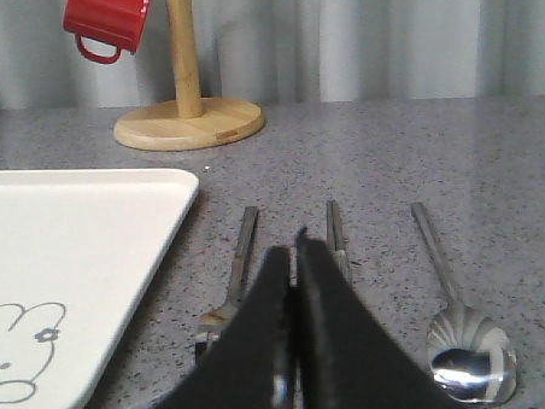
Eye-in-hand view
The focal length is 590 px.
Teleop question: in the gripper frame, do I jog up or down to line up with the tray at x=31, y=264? Down.
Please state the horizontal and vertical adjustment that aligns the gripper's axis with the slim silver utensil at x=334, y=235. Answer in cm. Right 2.5 cm / down 12.6 cm.
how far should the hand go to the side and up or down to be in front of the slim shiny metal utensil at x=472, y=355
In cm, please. Right 7.5 cm / down 11.0 cm.
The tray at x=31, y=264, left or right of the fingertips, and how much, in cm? Left 15.6 cm.
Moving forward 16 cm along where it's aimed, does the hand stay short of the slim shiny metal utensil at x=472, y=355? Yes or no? No.
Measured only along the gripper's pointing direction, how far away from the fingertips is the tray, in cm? 20.5 cm.
